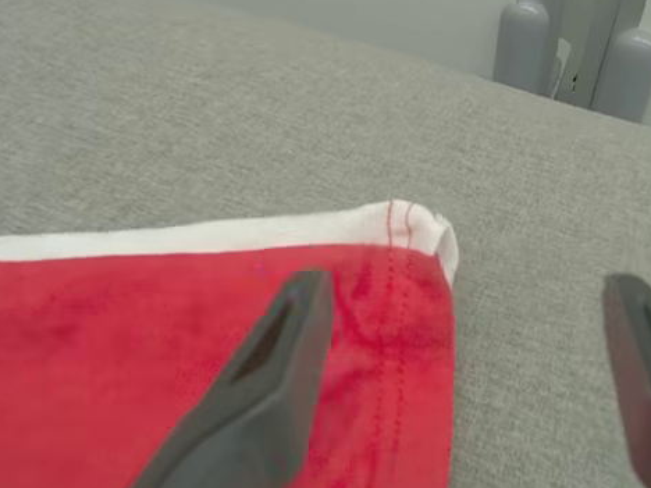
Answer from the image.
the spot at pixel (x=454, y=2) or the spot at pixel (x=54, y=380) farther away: The spot at pixel (x=454, y=2).
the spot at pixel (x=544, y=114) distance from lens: 247 mm.
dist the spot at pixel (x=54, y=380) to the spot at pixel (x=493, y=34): 470 mm.
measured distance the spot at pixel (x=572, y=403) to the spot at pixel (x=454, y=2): 444 mm.
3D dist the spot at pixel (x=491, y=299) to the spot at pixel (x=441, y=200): 41 mm.
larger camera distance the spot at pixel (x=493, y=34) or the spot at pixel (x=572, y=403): The spot at pixel (x=493, y=34).
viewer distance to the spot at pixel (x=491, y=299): 186 mm.
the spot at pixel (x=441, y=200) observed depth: 214 mm.
